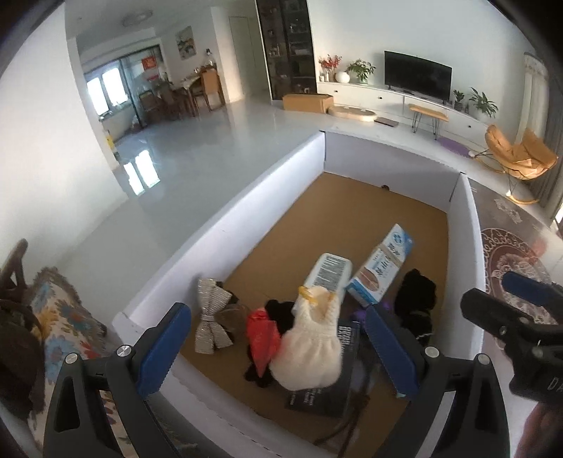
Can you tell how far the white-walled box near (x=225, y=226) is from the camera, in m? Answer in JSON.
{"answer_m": 0.27}

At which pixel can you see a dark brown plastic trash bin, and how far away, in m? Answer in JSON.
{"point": null, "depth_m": null}

